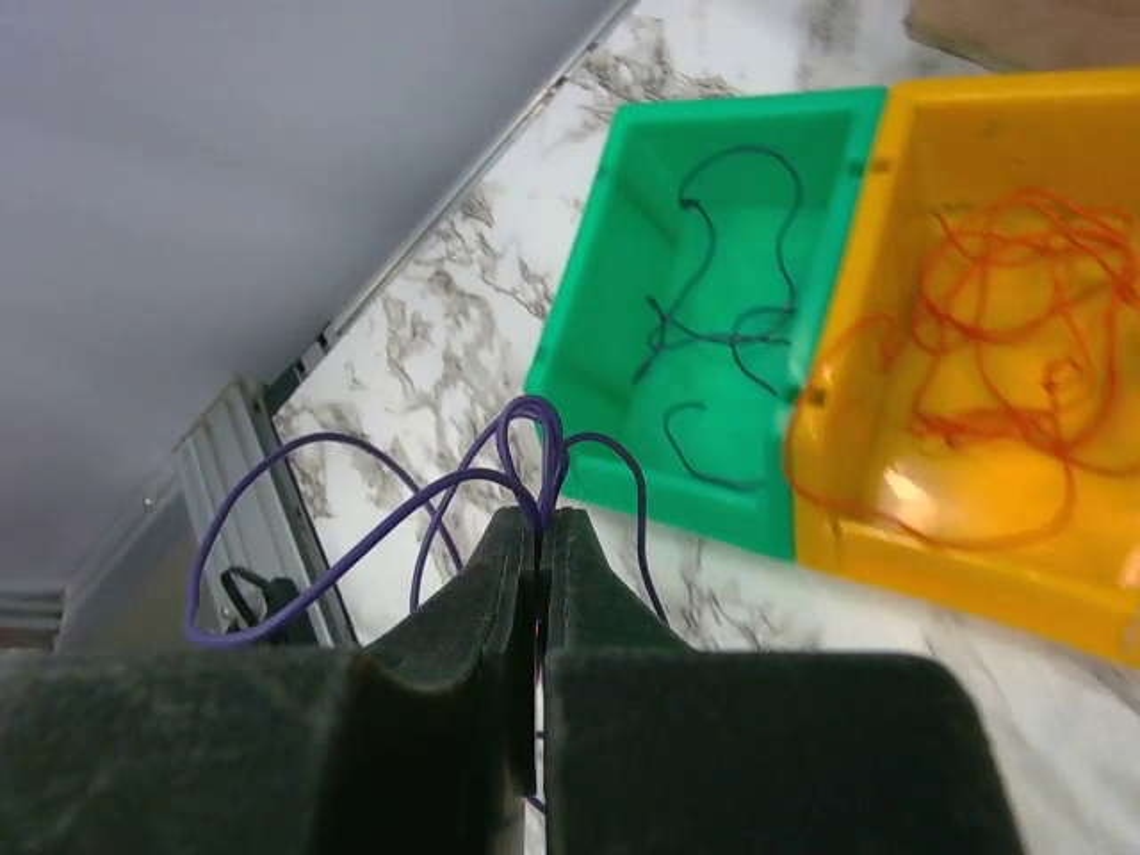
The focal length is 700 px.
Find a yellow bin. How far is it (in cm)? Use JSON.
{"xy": [1003, 526], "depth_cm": 26.4}
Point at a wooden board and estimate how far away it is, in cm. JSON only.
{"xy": [1000, 34], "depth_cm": 30.7}
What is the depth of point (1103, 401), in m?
0.259
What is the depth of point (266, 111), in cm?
44.5
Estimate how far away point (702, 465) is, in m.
0.338
